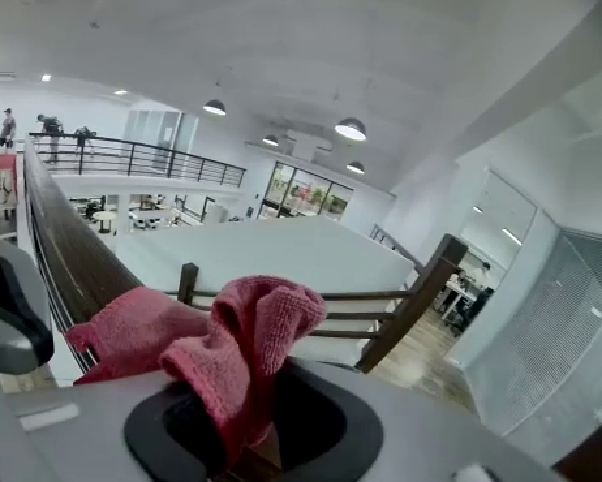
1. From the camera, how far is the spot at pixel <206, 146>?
5.376 m
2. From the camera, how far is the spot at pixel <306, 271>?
1.537 m
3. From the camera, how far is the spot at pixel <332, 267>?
1.474 m
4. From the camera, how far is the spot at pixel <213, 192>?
6.260 m
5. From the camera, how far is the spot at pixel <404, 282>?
1.356 m
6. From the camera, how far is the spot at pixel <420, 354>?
2.036 m
